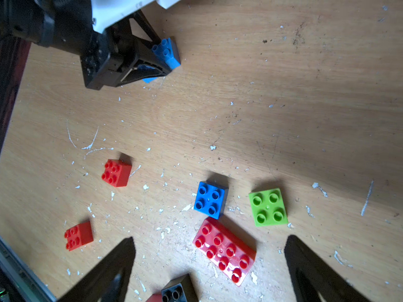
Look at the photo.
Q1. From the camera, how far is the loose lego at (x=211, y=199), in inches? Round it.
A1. ~8 in

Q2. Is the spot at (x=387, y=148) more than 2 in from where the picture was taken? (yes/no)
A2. yes

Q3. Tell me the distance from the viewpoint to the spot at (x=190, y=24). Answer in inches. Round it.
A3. ~10 in

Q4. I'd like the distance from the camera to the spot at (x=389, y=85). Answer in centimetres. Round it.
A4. ~15 cm

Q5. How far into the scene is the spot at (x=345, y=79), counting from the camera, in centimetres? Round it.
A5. ~17 cm

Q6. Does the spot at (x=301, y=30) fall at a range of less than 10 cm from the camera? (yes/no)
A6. no

